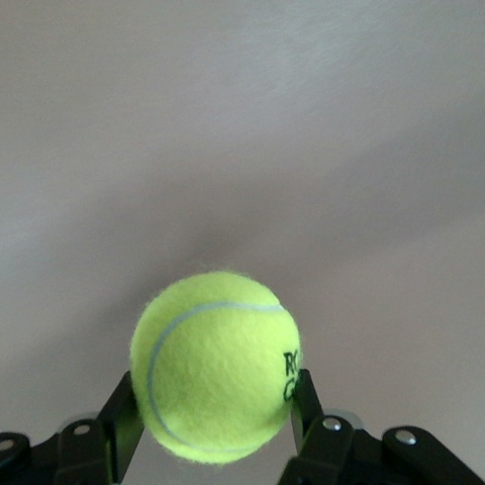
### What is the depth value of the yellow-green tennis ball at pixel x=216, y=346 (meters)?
0.124 m

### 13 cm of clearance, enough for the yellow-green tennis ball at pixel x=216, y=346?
yes

